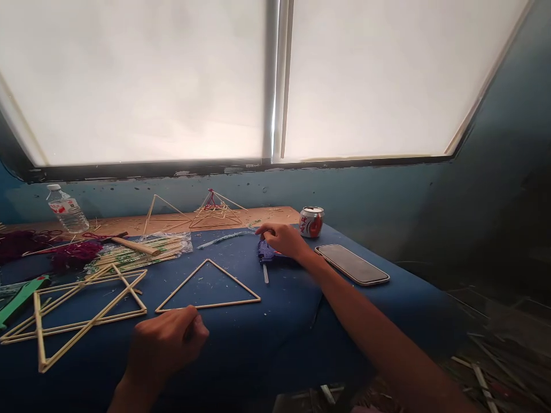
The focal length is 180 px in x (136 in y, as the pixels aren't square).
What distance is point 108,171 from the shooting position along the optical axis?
61.1 centimetres

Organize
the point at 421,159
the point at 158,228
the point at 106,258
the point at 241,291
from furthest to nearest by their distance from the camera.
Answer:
the point at 421,159 → the point at 158,228 → the point at 106,258 → the point at 241,291

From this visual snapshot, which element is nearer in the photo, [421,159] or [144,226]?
[144,226]

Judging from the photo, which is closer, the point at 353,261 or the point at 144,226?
the point at 353,261

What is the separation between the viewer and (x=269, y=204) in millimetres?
943

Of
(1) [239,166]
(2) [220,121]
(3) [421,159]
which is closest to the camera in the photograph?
(2) [220,121]

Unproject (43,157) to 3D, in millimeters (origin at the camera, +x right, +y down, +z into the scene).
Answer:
(-859, -244, 508)

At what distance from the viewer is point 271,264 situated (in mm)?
425

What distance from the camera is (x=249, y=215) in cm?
73.8

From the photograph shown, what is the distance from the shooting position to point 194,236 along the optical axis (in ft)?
1.740

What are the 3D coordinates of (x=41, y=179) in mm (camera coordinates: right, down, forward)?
(-907, -144, 532)

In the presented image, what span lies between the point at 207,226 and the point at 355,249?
43.9cm

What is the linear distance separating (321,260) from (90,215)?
96.3cm

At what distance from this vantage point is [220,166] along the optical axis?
2.470ft

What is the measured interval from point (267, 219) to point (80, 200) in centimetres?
81.1

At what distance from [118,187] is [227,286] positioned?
716 millimetres

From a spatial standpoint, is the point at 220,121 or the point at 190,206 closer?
the point at 220,121

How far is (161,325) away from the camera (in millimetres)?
212

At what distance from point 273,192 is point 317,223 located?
39.9 cm

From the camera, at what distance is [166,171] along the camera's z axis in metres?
0.685

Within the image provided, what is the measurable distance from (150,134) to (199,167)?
240 mm

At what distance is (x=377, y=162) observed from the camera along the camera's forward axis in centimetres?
102.0

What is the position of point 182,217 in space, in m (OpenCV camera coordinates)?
(-0.390, 0.065, 0.708)
